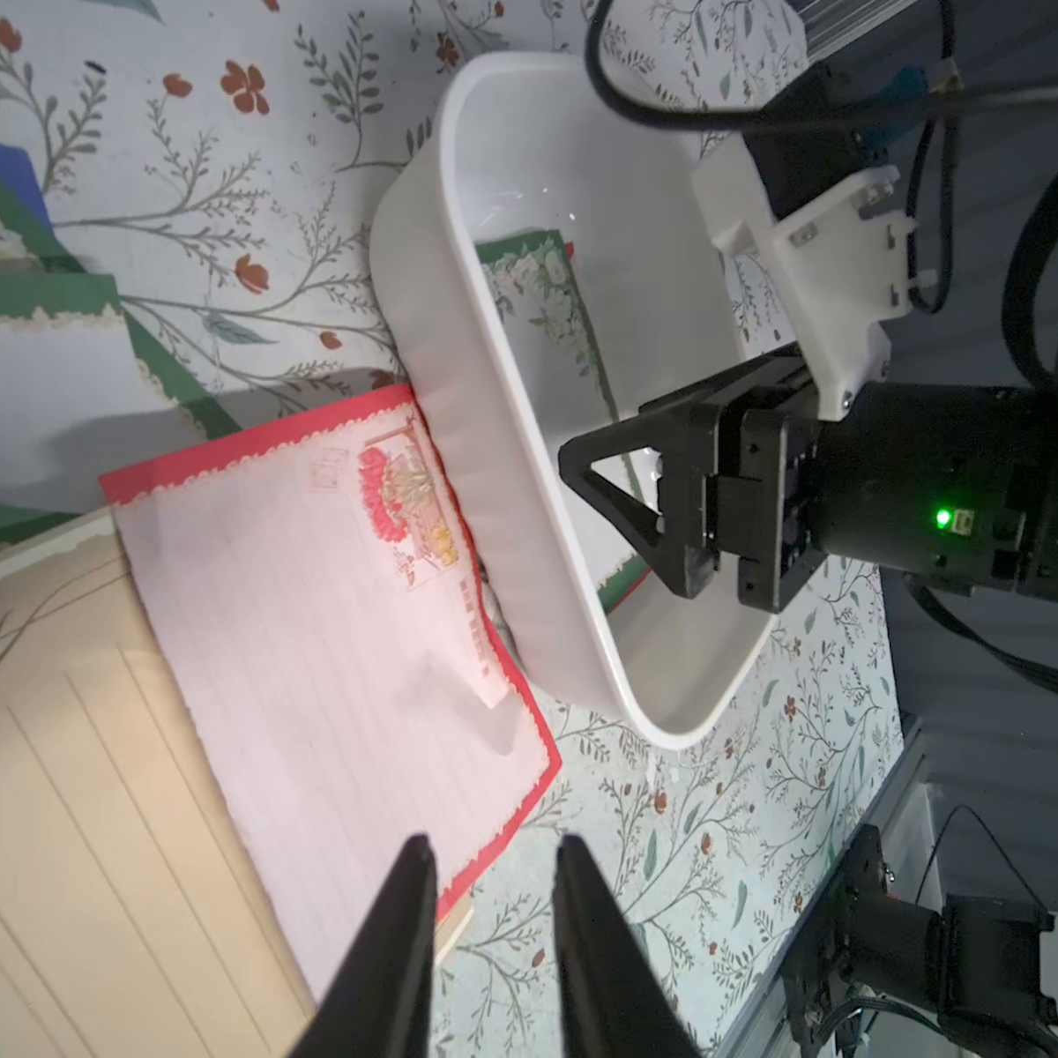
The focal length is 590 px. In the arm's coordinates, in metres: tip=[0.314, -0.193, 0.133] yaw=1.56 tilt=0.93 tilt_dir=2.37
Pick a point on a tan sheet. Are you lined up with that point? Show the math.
Tan sheet: at (12, 778)
Where the gripper would land, going straight down: (250, 759)
Error right in the picture ≈ -0.054 m
Error up in the picture ≈ 0.003 m
Picture right, in the arm's axes = (cos(yaw), sin(yaw)) = (cos(1.56), sin(1.56)) = (0.011, 1.000)
Picture up, in the arm's axes = (-sin(yaw), cos(yaw)) = (-1.000, 0.011)
Move = error right × picture right + error up × picture up = -0.054 × (0.011, 1.000) + 0.003 × (-1.000, 0.011) = (-0.004, -0.054) m
Target = tip + move = (0.314, -0.193) + (-0.004, -0.054) = (0.310, -0.247) m
Length of the move = √((-0.004)² + (-0.054)²) = 0.054 m
Lined up (within 0.02 m)? 0.054 ≥ 0.02, so no
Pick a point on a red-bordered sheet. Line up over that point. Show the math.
Red-bordered sheet: at (323, 622)
Where the gripper would land, going straight down: (250, 759)
Error right in the picture ≈ 0.022 m
Error up in the picture ≈ 0.036 m
Picture right, in the arm's axes = (cos(yaw), sin(yaw)) = (cos(1.56), sin(1.56)) = (0.011, 1.000)
Picture up, in the arm's axes = (-sin(yaw), cos(yaw)) = (-1.000, 0.011)
Move = error right × picture right + error up × picture up = 0.022 × (0.011, 1.000) + 0.036 × (-1.000, 0.011) = (-0.036, 0.022) m
Target = tip + move = (0.314, -0.193) + (-0.036, 0.022) = (0.278, -0.171) m
Length of the move = √((-0.036)² + 0.022²) = 0.042 m
Lined up already (within 0.02 m)? 0.042 ≥ 0.02, so no
